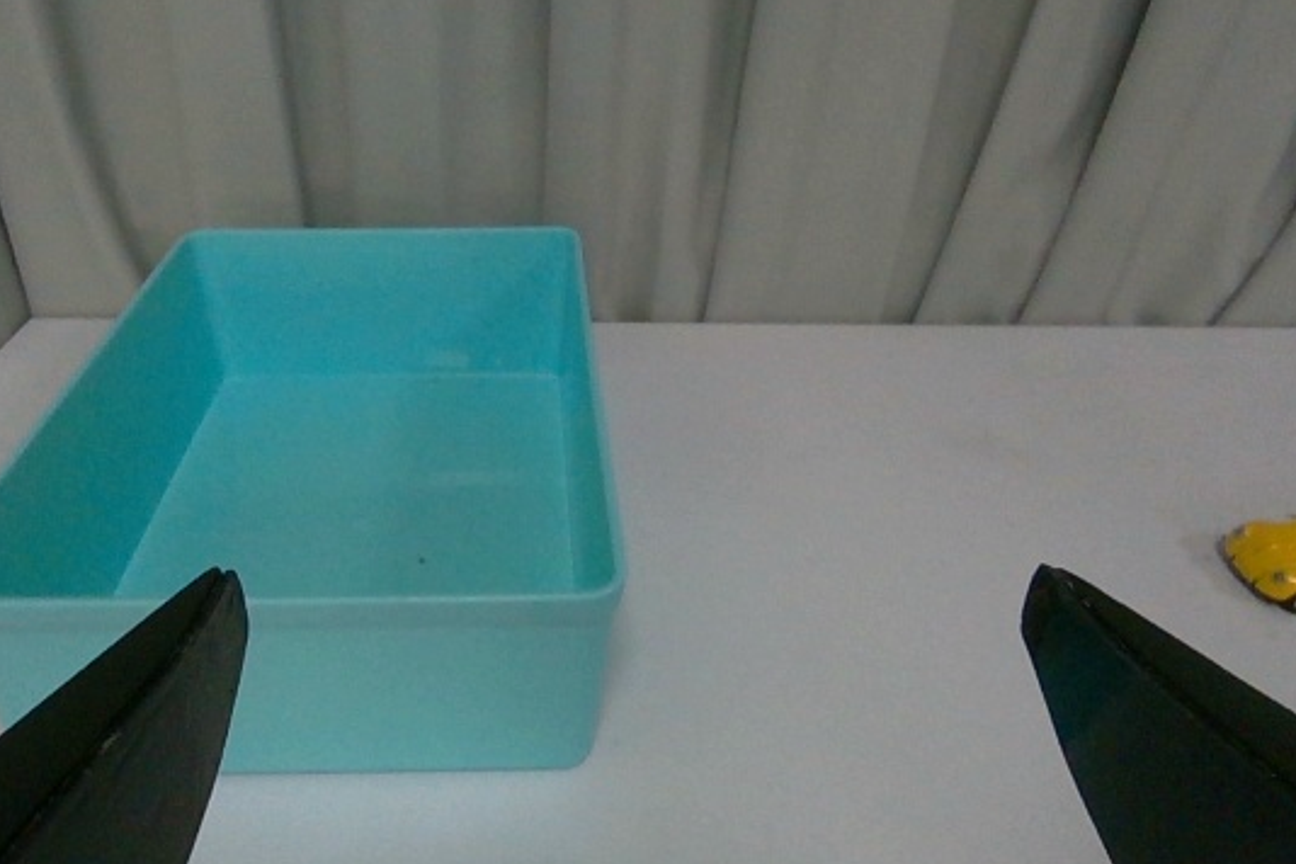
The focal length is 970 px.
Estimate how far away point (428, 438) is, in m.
0.564
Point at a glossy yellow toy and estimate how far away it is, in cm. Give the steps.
Location: (1265, 552)
Opposite edges: (1265, 520), (1265, 598)
Apparent size = 598 - 520 = 78 px
Physical size ≈ 3.9 cm
Depth = focal length × physical size / apparent size = 970 × 3.9 / 78 = 48.5 cm
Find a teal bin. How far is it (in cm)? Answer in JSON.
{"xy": [353, 418], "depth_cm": 58.4}
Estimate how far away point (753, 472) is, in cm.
55.1
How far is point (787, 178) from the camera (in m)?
0.607
